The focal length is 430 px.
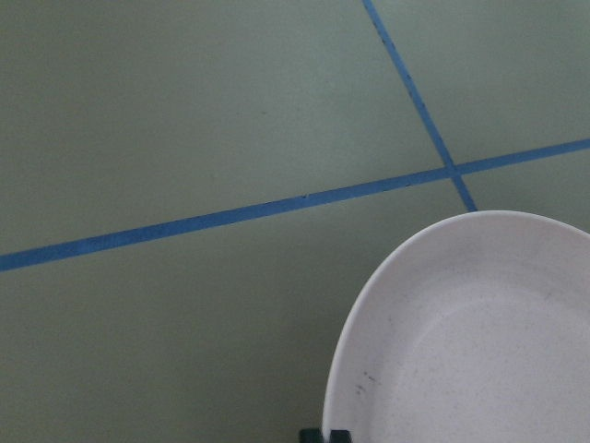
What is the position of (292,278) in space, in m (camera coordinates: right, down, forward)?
(-0.002, 0.038, 0.299)

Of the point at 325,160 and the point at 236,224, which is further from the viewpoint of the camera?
the point at 325,160

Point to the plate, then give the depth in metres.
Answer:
(479, 341), 0.227 metres

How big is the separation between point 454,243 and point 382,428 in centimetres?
9.8

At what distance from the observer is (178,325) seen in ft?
0.881

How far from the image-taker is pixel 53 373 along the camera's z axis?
0.242 m

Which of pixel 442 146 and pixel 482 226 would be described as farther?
pixel 442 146

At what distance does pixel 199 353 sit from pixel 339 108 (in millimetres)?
233

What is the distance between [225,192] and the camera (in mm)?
313

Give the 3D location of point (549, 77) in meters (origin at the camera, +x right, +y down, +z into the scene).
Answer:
(0.279, -0.159, 0.466)

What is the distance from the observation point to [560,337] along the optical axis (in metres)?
0.238

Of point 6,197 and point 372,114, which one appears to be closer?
point 6,197

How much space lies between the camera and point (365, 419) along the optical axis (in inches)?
7.71

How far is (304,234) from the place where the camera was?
1.038ft

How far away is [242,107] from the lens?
0.348m

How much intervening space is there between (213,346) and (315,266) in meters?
0.090

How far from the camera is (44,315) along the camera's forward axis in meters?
0.252

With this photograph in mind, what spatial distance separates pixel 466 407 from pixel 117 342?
0.198 m
